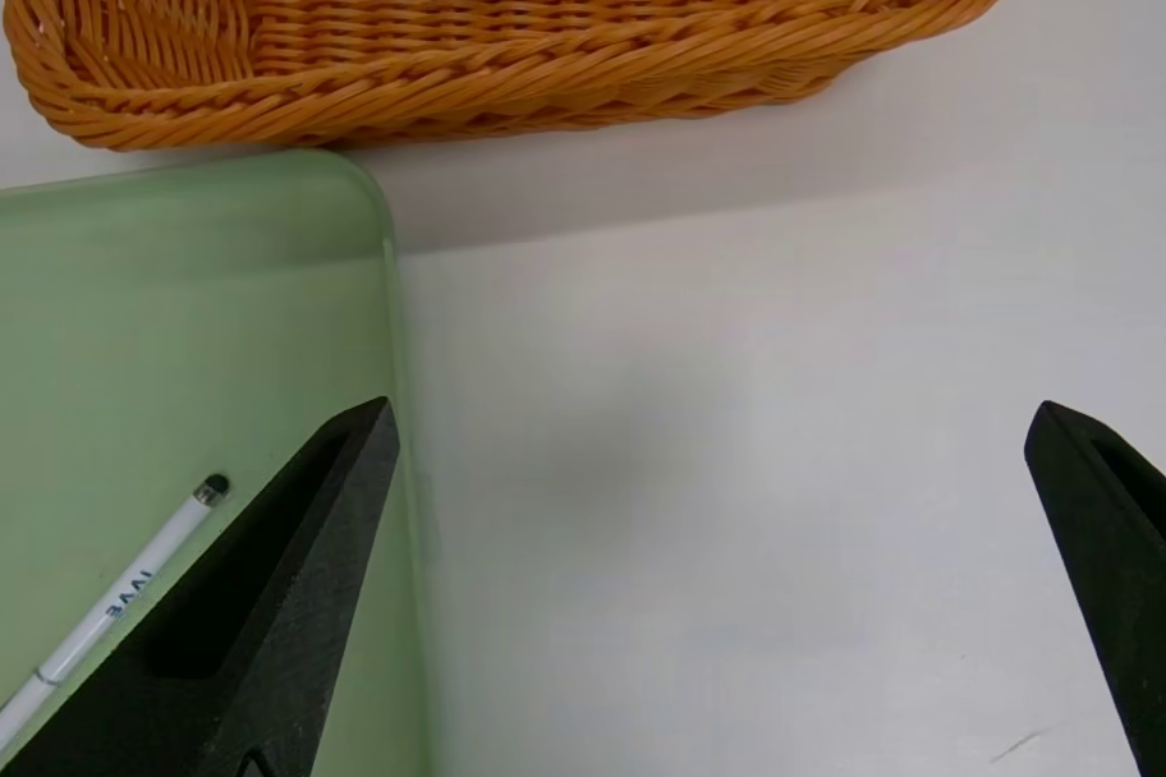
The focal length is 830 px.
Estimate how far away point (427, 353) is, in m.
0.314
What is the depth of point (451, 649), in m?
0.298
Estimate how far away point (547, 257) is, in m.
0.318
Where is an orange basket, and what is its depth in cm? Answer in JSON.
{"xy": [426, 77], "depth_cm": 23.9}
